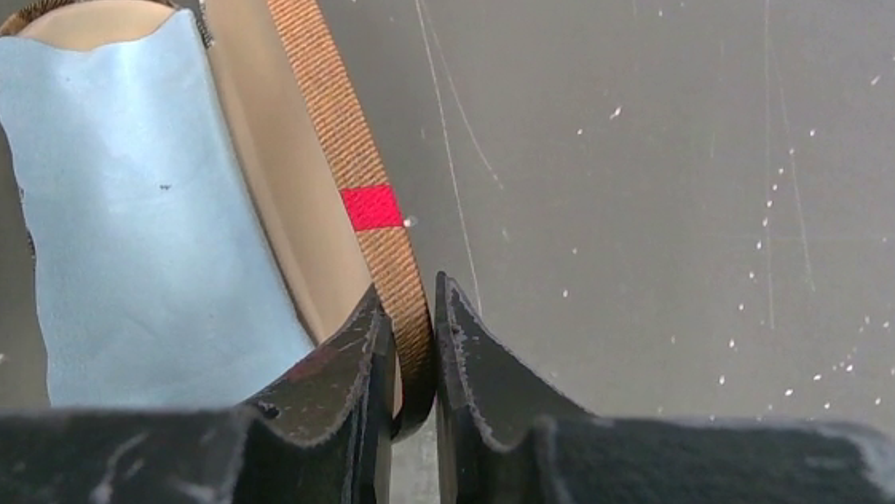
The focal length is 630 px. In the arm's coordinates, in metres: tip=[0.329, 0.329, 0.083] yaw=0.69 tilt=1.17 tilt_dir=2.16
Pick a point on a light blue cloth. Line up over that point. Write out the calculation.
Light blue cloth: at (166, 308)
Where the gripper would land: (376, 319)
Gap right in the picture: about -0.062 m
Gap up in the picture: about 0.000 m
Picture right, in the arm's axes = (cos(yaw), sin(yaw)) = (cos(0.69), sin(0.69)) = (0.771, 0.637)
Picture up, in the arm's axes = (-sin(yaw), cos(yaw)) = (-0.637, 0.771)
Move = gap right * picture right + gap up * picture up = -0.062 * (0.771, 0.637) + 0.000 * (-0.637, 0.771) = (-0.048, -0.039) m
New position = tip + move = (0.329, 0.329) + (-0.048, -0.039) = (0.281, 0.290) m
Distance to move = sqrt((-0.048)^2 + (-0.039)^2) = 0.062 m
Lined up before the move (within 0.02 m)? 0.062 >= 0.02, so no
